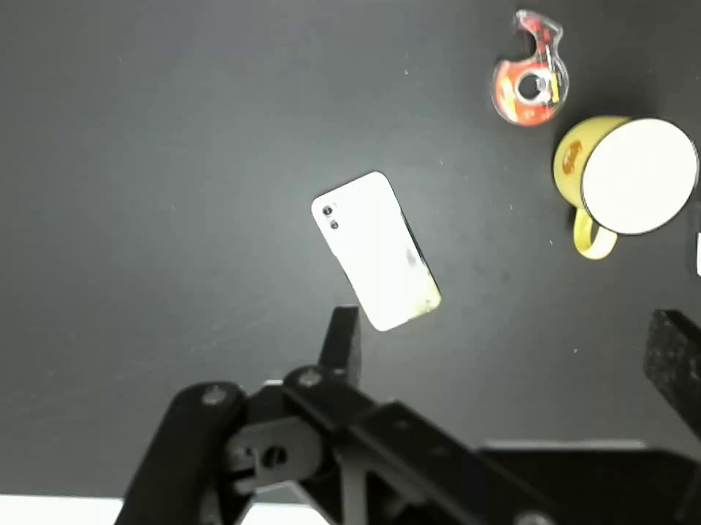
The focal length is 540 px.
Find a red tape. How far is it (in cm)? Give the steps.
Pixel: (540, 61)
Edge pixels: (504, 60), (568, 84)
Size in pixels = √((568 − 504)² + (84 − 60)²) = 68 px
Actual size ≈ 6.2 cm
Distance = focal length × actual size ÷ size in pixels = 540 × 6.2 ÷ 68 = 49.2 cm
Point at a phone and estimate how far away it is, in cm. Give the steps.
Pixel: (378, 248)
Edge pixels: (344, 184), (408, 321)
Size in pixels = √((408 − 344)² + (321 − 184)²) = 151 px
Actual size ≈ 15.1 cm
Distance = focal length × actual size ÷ size in pixels = 540 × 15.1 ÷ 151 = 54.0 cm
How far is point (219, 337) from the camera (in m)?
0.537
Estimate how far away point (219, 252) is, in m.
0.507
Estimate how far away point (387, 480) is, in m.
0.087
